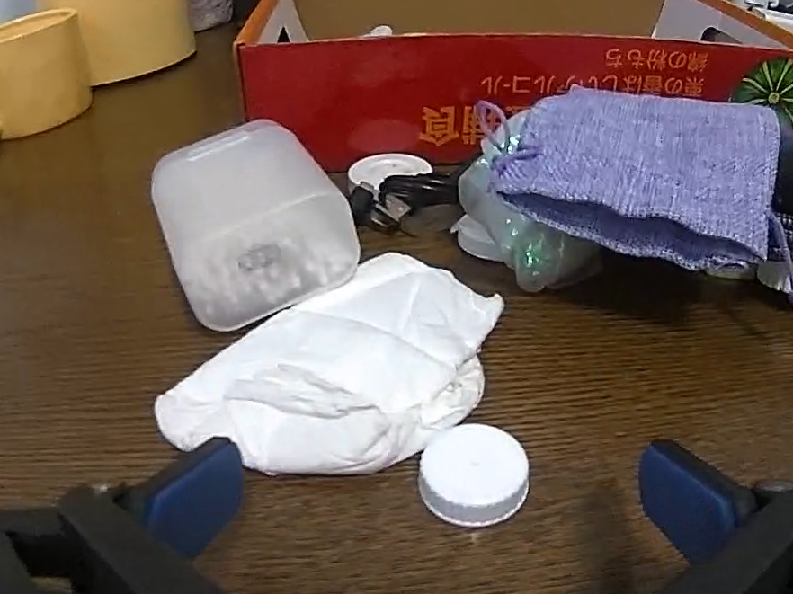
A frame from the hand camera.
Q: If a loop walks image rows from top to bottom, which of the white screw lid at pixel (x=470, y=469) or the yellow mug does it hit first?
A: The yellow mug.
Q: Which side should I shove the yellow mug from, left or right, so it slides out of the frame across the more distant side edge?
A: Left.
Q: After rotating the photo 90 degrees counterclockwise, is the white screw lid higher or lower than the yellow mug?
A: Higher.
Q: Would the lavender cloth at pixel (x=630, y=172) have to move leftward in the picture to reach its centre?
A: Yes.
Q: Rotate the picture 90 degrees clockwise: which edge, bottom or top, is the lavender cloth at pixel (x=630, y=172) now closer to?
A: Bottom.
